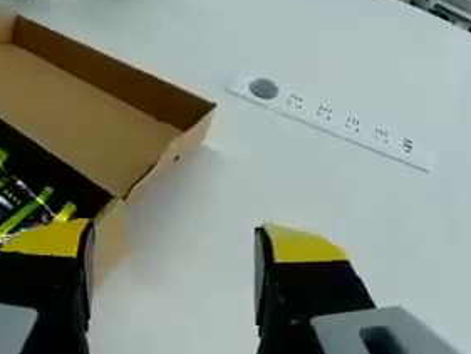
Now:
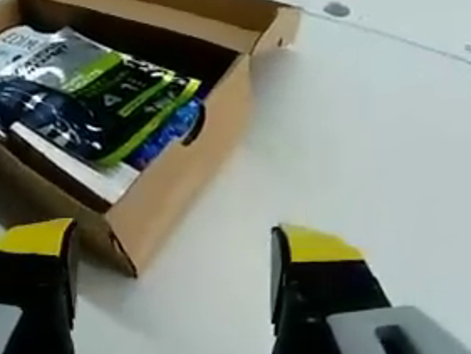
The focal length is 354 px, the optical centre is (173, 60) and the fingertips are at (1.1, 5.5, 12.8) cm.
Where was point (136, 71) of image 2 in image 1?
[13, 183]
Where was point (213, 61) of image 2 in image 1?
[90, 192]
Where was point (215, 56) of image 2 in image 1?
[91, 189]
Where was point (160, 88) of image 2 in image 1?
[33, 209]
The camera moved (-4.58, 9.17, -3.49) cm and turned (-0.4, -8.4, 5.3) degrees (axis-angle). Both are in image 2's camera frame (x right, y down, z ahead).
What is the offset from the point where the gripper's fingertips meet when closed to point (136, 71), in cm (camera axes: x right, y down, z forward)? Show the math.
In image 1: (13, 183)
Lens distortion: too large to triangulate
Depth by eye ≈ 28.8 cm
Right of the camera = (x - centre x) × depth / focal length = (136 - 173) × 28.8 / 354 = -3.0 cm
Down from the camera = (y - centre y) × depth / focal length = (71 - 60) × 28.8 / 354 = 0.9 cm
Offset = (right, down, depth) - fingertips = (-3.0, 0.9, 28.8) - (1.1, 5.5, 12.8) = (-4.1, -4.6, 16.0) cm
Between the fingers? no
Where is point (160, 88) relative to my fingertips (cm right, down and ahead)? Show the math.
In image 1: (33, 209)
Lens distortion: too large to triangulate
Depth by eye ≈ 26.4 cm
Right of the camera = (x - centre x) × depth / focal length = (160 - 173) × 26.4 / 354 = -1.0 cm
Down from the camera = (y - centre y) × depth / focal length = (88 - 60) × 26.4 / 354 = 2.1 cm
Offset = (right, down, depth) - fingertips = (-1.0, 2.1, 26.4) - (1.1, 5.5, 12.8) = (-2.1, -3.4, 13.6) cm
Between the fingers? no
